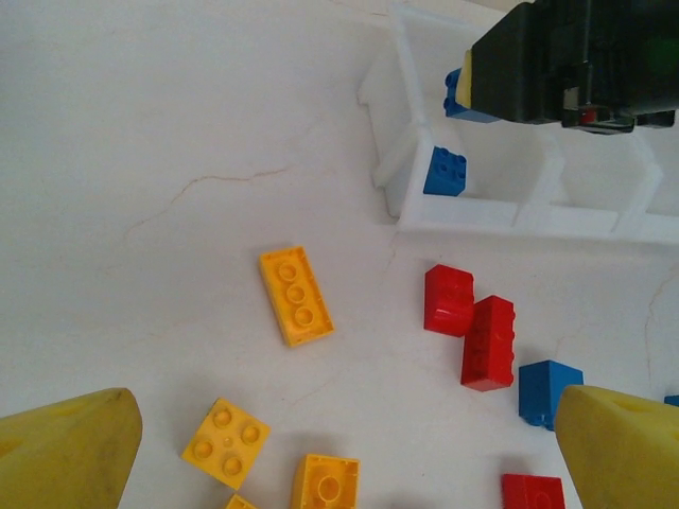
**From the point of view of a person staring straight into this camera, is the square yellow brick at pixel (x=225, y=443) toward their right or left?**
right

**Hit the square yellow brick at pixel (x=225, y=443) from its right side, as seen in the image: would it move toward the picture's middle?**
no

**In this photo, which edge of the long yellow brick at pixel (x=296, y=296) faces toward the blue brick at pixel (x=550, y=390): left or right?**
right

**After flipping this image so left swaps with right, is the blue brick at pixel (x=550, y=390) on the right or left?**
left

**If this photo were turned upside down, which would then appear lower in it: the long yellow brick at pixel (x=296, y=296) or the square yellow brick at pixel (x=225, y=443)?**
the long yellow brick

